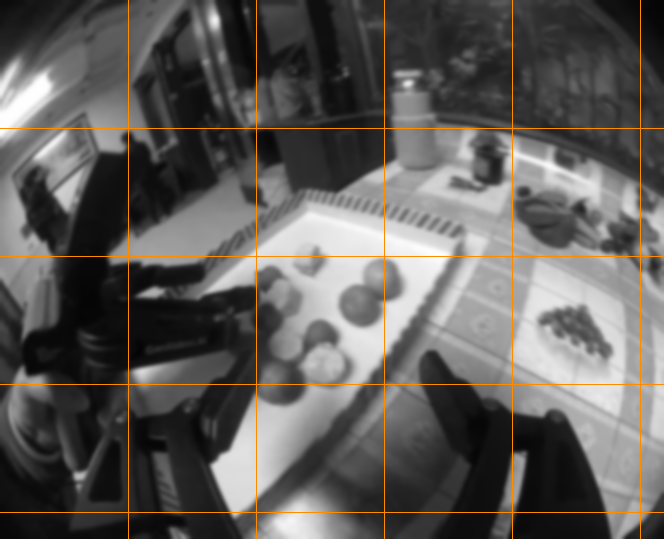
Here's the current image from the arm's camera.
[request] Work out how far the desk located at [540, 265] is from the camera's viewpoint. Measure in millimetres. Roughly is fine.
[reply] 210 mm.
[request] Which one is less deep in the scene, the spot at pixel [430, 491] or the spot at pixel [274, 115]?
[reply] The spot at pixel [430, 491].
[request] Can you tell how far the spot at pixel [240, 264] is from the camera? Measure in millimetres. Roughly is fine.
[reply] 291 mm.
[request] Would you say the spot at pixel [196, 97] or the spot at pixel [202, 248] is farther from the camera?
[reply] The spot at pixel [196, 97].
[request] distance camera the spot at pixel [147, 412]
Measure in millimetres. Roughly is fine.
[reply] 163 mm.
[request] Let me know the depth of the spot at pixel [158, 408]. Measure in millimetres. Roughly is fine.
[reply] 167 mm.
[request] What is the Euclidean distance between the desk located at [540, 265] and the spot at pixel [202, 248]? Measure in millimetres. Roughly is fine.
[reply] 2172 mm.
